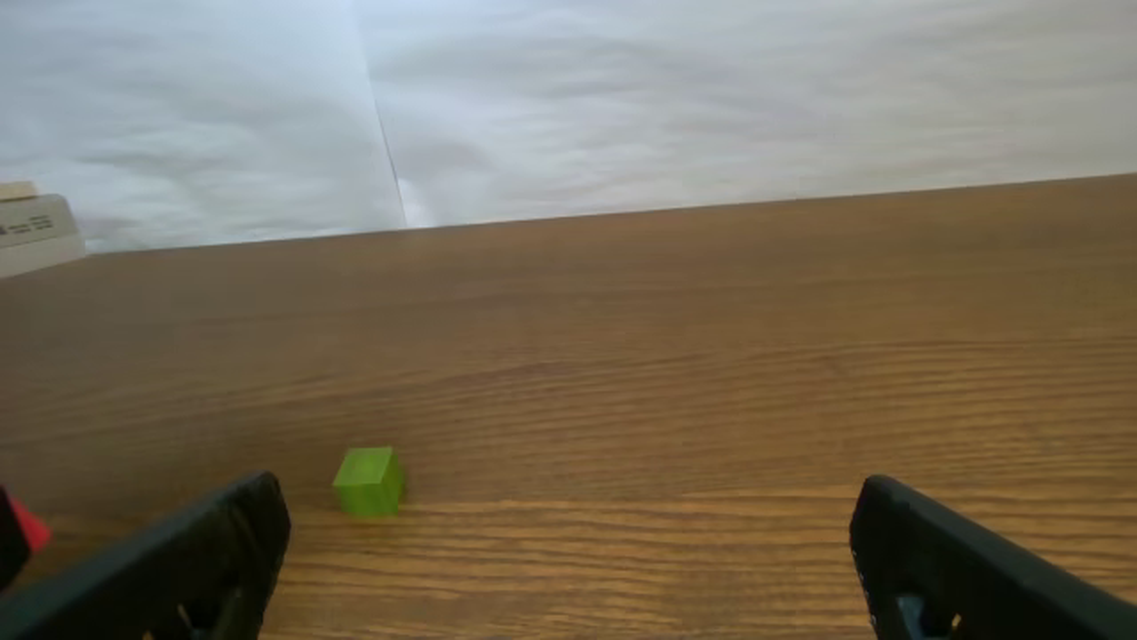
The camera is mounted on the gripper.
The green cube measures 0.035 metres across.
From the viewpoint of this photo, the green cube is 0.306 metres away.
